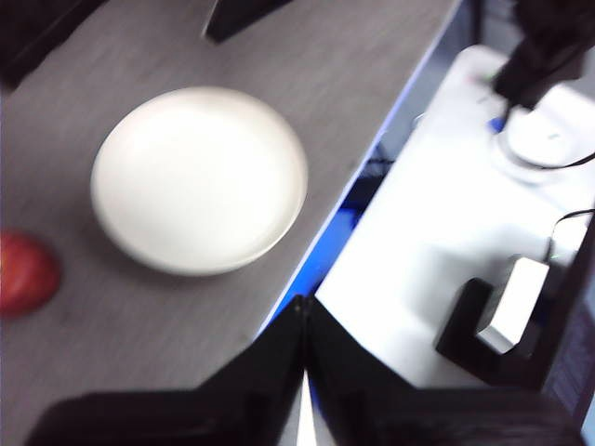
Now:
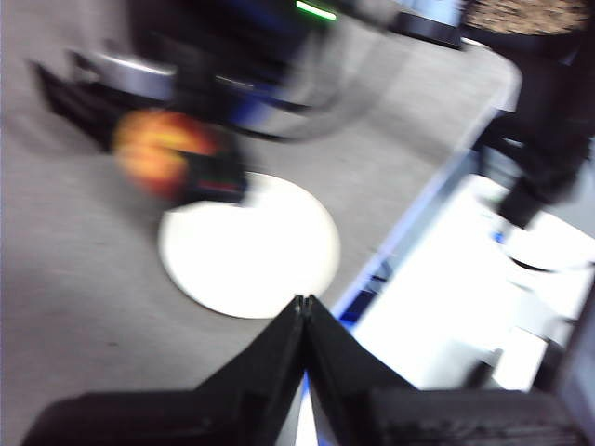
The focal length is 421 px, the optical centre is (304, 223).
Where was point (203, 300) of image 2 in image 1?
[156, 261]
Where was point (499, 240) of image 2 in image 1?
[500, 127]
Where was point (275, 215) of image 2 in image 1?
[228, 141]
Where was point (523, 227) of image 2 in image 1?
[530, 106]
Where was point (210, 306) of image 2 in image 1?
[166, 266]
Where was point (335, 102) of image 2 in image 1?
out of view
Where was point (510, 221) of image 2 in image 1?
[512, 101]
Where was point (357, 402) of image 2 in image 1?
on the gripper
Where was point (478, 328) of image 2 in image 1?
[475, 240]
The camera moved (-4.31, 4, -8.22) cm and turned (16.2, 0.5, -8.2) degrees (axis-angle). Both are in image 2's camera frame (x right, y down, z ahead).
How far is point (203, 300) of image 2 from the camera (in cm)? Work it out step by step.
Same point in image 1: (156, 261)
Lens distortion: small
Without the rotation = (156, 261) rotated by (-16.2, -0.5, 8.2) degrees = (130, 363)
Disparity in x = 130 − 203 = -73 px
Pixels from centre = 130 − 304 = -174 px
Depth = (focal length × move right − pixels from centre × move ahead) ÷ disparity = (421 × (-4.31) − (-174) × (-8.22)) ÷ (-73) = (-1814.51 − 1430.28) ÷ (-73) = -3244.79 ÷ (-73) = 44.4 cm
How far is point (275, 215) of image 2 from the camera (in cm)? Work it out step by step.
Same point in image 1: (228, 141)
Lens distortion: small
Without the rotation = (228, 141) rotated by (-16.2, -0.5, 8.2) degrees = (229, 251)
Disparity in x = 229 − 275 = -46 px
Pixels from centre = 229 − 304 = -75 px
Depth = (focal length × move right − pixels from centre × move ahead) ÷ disparity = (421 × (-4.31) − (-75) × (-8.22)) ÷ (-46) = (-1814.51 − 616.5) ÷ (-46) = -2431.01 ÷ (-46) = 52.8 cm
